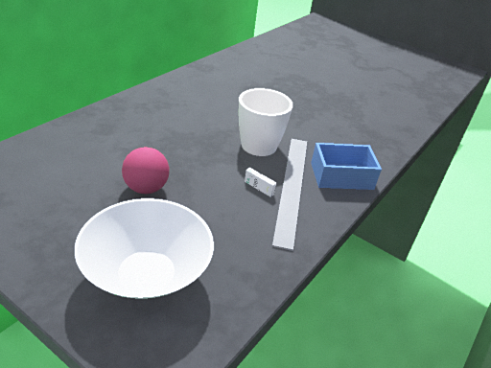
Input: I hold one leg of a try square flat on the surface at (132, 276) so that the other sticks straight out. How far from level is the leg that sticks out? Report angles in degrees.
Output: 90
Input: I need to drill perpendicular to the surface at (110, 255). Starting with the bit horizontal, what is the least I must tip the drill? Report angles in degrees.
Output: 43
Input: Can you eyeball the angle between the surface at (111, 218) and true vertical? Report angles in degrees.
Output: 36
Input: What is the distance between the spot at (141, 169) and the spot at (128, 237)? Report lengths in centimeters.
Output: 10.3
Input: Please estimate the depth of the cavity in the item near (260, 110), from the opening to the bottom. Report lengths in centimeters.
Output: 8.5
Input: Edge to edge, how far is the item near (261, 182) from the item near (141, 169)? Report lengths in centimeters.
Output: 11.7
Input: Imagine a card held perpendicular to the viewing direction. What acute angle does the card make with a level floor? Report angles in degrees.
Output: 52
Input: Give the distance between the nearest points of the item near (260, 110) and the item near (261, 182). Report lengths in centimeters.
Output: 6.3
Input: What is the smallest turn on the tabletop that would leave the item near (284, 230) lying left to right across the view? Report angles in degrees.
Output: 80
